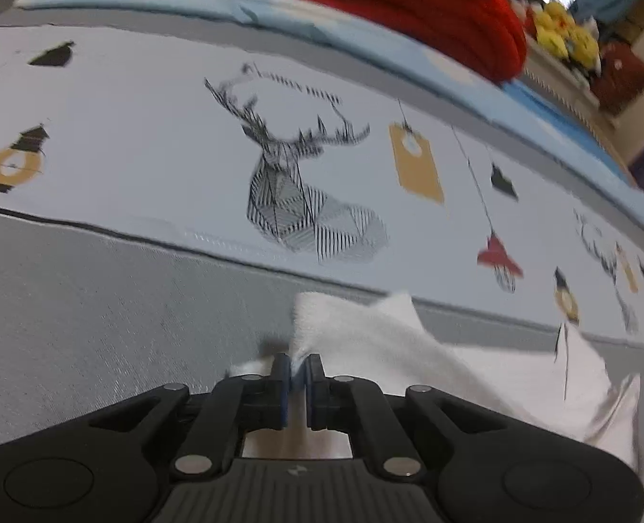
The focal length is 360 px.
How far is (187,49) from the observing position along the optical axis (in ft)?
1.157

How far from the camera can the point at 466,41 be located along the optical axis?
0.619m

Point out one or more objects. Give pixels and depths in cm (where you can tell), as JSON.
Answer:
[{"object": "small white garment", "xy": [429, 358]}, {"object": "bed cover", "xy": [119, 148], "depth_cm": 24.4}]

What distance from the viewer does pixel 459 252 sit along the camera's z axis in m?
0.333

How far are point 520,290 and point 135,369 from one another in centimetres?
36.9

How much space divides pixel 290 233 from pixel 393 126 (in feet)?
0.765

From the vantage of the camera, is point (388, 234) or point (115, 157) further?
point (388, 234)

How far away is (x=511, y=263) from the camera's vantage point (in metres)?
0.364

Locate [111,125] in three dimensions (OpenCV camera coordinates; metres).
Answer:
(-0.179, -0.121, 0.253)

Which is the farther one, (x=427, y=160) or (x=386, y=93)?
(x=386, y=93)

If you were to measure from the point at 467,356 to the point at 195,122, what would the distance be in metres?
0.309

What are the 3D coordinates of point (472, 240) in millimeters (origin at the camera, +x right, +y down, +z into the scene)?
(160, -23, 354)

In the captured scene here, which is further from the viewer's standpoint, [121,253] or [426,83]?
[426,83]

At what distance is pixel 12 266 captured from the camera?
16.7cm

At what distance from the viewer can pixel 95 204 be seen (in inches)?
8.37

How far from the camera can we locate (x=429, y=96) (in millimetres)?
519

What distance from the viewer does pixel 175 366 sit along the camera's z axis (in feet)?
0.608

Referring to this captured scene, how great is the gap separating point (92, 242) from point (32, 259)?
0.151 ft
